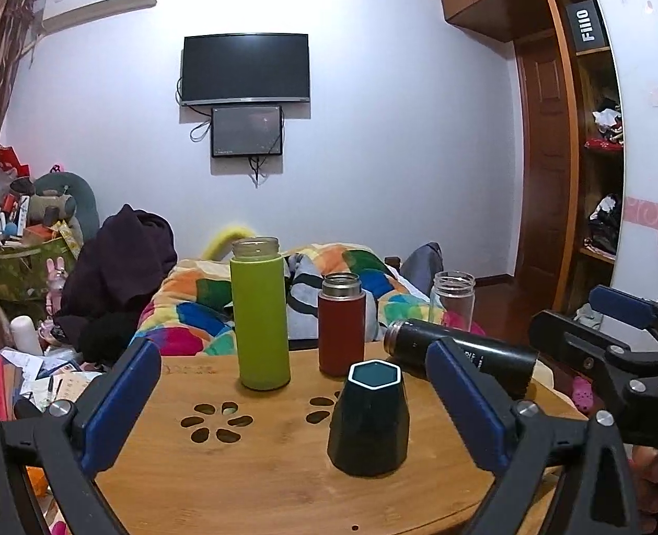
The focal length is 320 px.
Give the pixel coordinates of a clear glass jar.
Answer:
(452, 298)

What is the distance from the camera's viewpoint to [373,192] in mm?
1994

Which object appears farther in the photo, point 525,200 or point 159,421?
point 525,200

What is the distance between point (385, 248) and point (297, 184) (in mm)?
722

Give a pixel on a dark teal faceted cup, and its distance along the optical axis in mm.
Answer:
(369,421), 232 mm

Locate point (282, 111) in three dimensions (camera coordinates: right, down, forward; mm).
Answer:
(-250, -881, 1658)

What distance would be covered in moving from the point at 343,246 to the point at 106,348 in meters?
0.865

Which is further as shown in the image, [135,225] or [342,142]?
[342,142]

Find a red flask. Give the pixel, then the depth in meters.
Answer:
(342, 327), 0.392 meters

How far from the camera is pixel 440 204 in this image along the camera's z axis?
2141 mm

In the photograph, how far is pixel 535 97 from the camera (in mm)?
1865

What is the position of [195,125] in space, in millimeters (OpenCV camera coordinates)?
(-760, -816, 1610)

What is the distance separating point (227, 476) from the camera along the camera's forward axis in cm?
23.1

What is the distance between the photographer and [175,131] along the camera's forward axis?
158.6 centimetres

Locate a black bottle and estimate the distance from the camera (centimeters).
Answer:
(496, 353), 33.5 centimeters

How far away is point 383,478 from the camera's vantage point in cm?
23.5

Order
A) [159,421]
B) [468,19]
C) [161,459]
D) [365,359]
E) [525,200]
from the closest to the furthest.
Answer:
[161,459] → [159,421] → [365,359] → [468,19] → [525,200]

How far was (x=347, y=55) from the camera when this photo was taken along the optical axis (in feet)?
5.570

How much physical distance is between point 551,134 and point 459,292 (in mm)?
2269

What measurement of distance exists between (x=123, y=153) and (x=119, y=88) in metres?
0.421

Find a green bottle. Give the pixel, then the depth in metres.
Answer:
(261, 316), 0.354 metres

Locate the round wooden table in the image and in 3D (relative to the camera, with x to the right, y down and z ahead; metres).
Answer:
(253,491), at (-0.058, 0.190, 0.217)

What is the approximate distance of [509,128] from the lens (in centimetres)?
214.4
